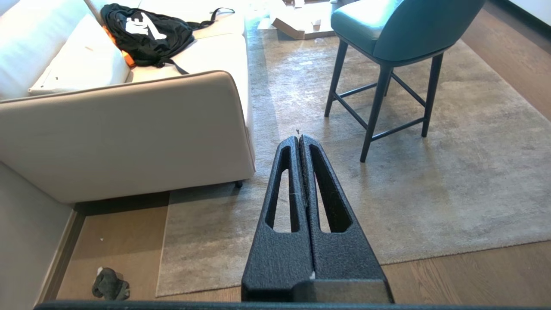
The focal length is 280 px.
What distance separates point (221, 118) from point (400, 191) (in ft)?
2.827

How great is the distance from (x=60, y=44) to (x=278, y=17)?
1.533 m

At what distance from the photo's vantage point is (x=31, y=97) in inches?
31.18

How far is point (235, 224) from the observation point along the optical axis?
120.9 cm

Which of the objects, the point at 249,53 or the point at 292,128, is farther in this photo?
the point at 249,53

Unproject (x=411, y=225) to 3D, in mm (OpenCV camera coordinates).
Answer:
(557, 283, 1144)

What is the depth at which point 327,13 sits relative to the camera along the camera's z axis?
91.29 inches

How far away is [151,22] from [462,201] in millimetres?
1708

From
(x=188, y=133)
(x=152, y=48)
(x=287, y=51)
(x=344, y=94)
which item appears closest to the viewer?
(x=188, y=133)

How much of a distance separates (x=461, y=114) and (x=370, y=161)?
2.065ft

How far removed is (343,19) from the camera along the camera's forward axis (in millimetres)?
1083

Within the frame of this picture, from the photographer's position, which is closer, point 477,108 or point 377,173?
point 377,173

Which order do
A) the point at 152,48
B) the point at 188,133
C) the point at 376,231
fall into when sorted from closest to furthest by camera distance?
the point at 188,133 → the point at 376,231 → the point at 152,48

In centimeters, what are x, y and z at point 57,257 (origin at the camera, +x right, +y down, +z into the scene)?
(-89.5, 40.5, 112.0)

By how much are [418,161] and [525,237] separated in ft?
1.606

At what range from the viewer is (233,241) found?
1159mm

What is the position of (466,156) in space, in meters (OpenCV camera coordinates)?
(0.926, -0.006, 1.341)

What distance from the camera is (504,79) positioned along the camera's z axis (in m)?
1.682

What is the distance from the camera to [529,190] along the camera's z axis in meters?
1.207

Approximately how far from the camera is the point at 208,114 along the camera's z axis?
88.3 centimetres

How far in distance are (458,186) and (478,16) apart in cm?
170.8

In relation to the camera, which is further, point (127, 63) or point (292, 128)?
point (292, 128)

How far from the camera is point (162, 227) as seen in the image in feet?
4.044
